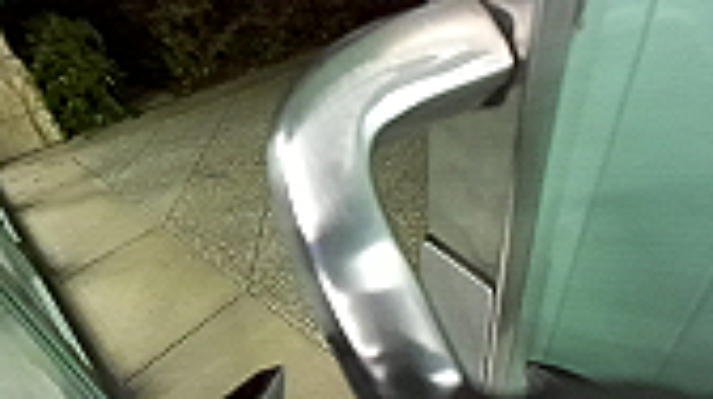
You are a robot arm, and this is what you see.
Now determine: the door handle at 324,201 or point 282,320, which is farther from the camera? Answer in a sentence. Of the door handle at 324,201 and point 282,320, the more distant from the viewpoint is point 282,320.
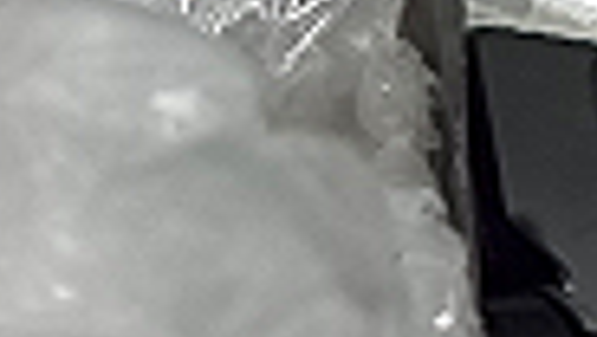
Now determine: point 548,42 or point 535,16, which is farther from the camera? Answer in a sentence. Of point 548,42 and point 535,16, the more distant from the viewpoint is point 535,16.
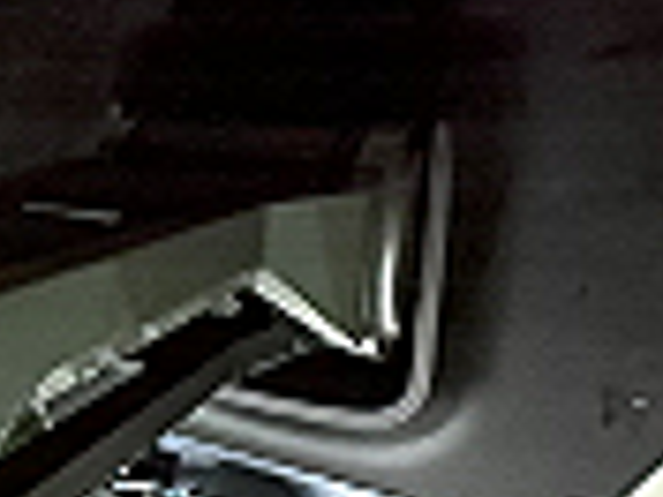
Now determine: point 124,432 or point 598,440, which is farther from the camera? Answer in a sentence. Of point 124,432 and point 598,440, the more distant from the viewpoint is point 598,440.
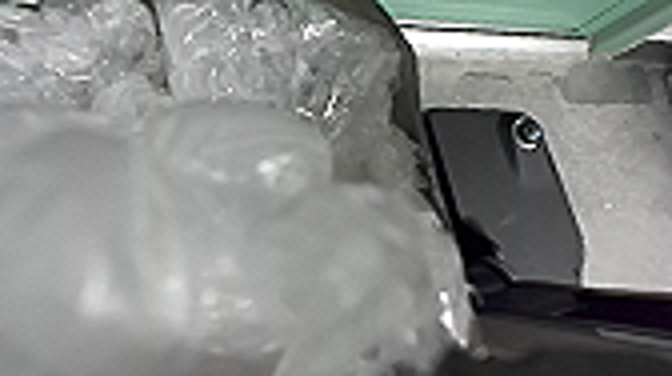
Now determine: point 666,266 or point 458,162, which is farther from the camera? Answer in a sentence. Of point 666,266 and point 458,162, the more distant from the viewpoint is point 666,266.
